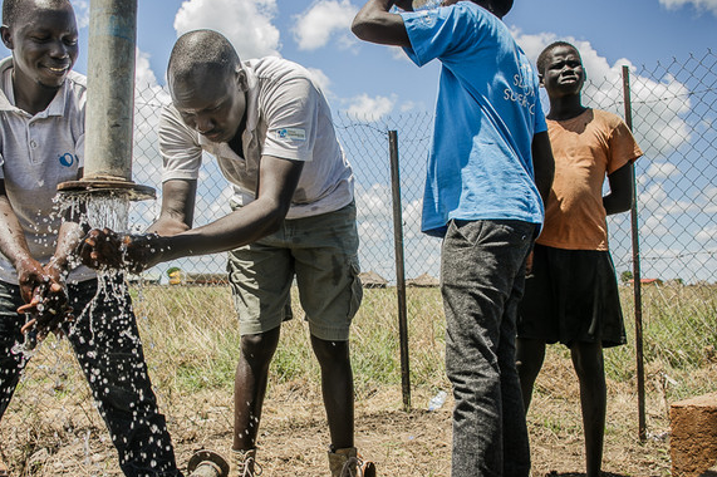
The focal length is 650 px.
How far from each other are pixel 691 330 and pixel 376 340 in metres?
2.76

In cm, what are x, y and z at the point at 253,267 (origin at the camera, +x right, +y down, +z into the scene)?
(-44, 12, 266)

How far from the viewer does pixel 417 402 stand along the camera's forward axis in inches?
193

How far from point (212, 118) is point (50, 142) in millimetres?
651

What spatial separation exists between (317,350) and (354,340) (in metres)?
3.69

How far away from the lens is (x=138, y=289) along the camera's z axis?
227 centimetres

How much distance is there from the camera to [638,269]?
3.94m

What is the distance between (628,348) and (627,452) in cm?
224

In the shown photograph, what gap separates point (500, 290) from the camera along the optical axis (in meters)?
2.19

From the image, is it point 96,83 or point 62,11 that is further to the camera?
point 62,11

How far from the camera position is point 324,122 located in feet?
8.32

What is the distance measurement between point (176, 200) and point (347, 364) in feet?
3.16

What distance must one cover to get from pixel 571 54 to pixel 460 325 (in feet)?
5.35

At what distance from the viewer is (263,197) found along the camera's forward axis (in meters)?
2.10

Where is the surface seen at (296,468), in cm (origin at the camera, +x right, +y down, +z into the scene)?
(-33, 123, 338)

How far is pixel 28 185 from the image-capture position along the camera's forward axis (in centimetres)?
232

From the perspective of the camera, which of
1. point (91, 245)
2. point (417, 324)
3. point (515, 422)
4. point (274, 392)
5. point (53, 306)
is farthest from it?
point (417, 324)

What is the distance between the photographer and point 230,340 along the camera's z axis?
5.88 metres

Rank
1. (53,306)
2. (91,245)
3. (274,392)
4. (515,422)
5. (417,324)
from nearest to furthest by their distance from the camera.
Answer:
(91,245), (53,306), (515,422), (274,392), (417,324)

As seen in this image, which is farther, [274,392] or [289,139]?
[274,392]

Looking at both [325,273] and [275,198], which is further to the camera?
[325,273]

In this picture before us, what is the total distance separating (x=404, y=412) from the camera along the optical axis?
4592mm

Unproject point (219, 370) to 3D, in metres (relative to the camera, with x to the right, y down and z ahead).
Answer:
(-1.18, 1.12, 5.35)
